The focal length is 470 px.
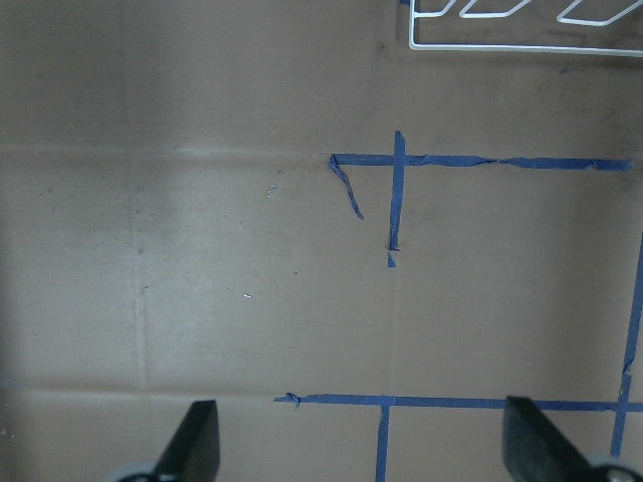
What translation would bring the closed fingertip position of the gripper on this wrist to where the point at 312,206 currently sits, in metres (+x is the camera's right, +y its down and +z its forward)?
(-0.022, -0.091, 0.282)

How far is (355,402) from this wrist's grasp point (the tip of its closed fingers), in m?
0.334

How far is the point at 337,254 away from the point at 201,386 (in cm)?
19.4

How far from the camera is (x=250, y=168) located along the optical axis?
0.437m

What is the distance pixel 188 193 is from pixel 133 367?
0.187m

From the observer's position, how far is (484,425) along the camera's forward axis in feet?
1.569

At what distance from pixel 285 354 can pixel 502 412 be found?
0.229 meters

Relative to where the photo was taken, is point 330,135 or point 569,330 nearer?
point 330,135

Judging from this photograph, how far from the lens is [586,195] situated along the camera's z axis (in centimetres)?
43.6

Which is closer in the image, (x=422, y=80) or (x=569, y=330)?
(x=422, y=80)

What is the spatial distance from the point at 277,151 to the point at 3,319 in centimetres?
32.5

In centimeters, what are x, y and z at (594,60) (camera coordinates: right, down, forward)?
(24.2, -16.1, 41.5)

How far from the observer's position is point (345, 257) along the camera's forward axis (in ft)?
1.477

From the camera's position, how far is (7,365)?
1.560 ft

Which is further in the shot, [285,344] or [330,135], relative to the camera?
[285,344]

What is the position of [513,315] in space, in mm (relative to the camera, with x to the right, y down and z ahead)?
(186, 73, 458)

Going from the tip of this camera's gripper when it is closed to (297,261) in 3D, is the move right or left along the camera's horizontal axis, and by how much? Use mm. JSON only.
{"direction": "left", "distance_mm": 37}

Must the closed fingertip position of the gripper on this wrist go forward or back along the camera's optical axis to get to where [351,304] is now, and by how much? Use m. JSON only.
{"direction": "forward", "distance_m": 0.298}

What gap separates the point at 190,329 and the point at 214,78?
242 millimetres

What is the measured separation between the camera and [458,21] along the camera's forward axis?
411 mm

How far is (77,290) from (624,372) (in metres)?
0.549

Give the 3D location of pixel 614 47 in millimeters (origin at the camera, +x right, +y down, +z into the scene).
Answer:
(258, -172, 412)

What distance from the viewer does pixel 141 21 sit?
416 millimetres

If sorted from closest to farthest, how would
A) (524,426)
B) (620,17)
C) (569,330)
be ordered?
1. (524,426)
2. (620,17)
3. (569,330)

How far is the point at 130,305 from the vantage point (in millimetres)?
462

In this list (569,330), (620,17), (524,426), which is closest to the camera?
(524,426)

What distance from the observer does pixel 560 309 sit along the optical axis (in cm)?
45.6
